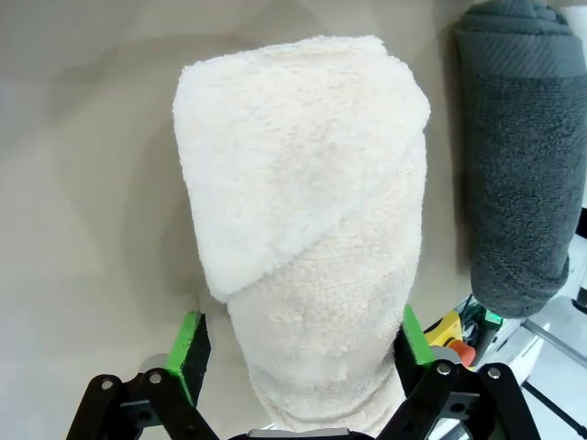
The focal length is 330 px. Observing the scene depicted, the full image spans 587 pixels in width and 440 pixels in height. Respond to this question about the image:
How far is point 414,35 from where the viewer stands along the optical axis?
0.147 m

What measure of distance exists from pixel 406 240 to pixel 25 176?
13.9cm

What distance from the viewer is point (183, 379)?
0.095 meters

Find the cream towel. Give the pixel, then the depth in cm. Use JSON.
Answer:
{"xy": [303, 211], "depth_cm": 8.0}

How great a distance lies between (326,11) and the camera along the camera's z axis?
125 millimetres

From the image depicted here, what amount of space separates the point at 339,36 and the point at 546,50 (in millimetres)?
102

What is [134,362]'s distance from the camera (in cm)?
14.4

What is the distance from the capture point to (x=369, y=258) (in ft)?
0.293

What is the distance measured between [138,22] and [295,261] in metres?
0.104

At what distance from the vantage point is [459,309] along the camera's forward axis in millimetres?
514

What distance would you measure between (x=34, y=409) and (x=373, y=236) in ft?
0.659

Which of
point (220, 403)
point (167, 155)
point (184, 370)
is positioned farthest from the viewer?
point (220, 403)

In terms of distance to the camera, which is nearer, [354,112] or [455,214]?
[354,112]

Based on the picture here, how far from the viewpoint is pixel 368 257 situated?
8.9cm

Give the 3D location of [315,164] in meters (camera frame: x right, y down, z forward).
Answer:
(0.005, -0.014, 0.076)

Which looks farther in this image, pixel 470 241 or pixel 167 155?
pixel 470 241

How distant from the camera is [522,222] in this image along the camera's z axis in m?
0.155

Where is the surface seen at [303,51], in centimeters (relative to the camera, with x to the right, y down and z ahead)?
(0.2, -4.3, 7.5)
